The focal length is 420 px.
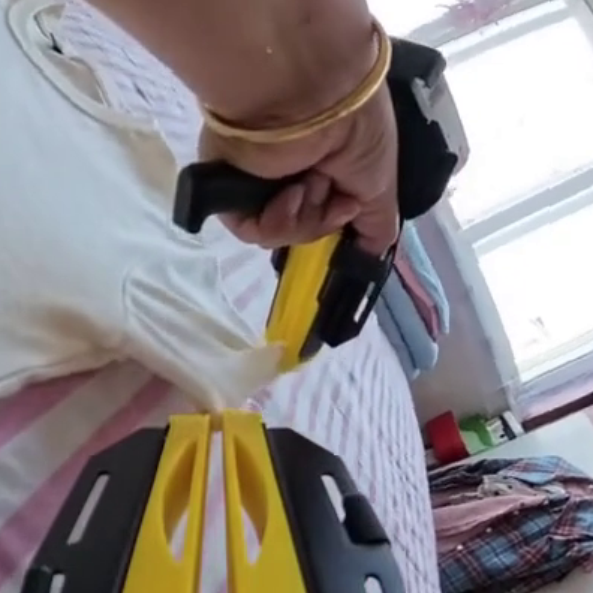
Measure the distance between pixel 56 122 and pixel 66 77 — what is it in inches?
4.28

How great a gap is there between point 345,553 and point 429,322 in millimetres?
1627

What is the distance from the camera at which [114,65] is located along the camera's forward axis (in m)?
0.554

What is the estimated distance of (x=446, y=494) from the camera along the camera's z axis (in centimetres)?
157.4

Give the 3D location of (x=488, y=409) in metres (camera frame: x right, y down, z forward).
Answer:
(1.124, 0.581, 2.267)

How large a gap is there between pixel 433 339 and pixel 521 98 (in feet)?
5.595

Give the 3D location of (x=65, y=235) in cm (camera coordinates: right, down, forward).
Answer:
(-15.0, -4.8, 25.7)

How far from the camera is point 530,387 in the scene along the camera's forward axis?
2418mm

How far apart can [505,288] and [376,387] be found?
1.923 metres

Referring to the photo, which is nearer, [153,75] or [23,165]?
[23,165]

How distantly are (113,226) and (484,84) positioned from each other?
2.610 m

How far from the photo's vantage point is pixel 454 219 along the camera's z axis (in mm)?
2271

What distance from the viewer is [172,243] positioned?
39.1 centimetres

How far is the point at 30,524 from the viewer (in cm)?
13.8

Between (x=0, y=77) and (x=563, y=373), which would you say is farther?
(x=563, y=373)

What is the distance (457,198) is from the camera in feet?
8.062

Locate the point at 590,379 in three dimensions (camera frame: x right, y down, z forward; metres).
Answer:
(1.828, 0.376, 2.274)

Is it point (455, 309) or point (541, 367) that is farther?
point (541, 367)

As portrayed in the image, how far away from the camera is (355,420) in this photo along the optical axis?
686 millimetres

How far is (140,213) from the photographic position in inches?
14.51

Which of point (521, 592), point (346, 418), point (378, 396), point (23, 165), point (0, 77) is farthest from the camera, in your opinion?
point (521, 592)

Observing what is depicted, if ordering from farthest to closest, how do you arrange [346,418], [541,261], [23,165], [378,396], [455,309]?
1. [541,261]
2. [455,309]
3. [378,396]
4. [346,418]
5. [23,165]

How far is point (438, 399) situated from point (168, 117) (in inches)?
82.52
